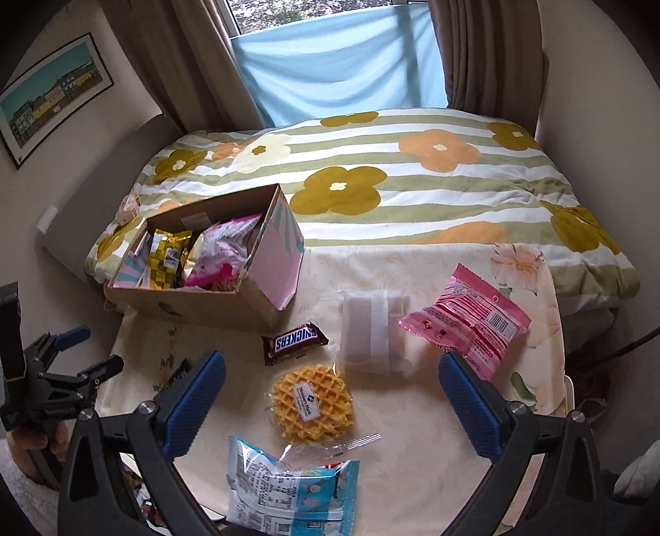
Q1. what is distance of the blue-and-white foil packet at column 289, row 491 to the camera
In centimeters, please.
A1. Approx. 16.7 cm.

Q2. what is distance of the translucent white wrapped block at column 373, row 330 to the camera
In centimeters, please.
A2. Approx. 25.4 cm.

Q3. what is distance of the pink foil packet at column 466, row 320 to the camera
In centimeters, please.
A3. Approx. 21.0 cm.

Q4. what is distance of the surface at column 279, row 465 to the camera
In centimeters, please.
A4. Approx. 20.2 cm.

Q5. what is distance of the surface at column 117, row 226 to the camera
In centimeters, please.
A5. Approx. 82.5 cm.

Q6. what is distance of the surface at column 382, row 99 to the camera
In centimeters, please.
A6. Approx. 114.7 cm.

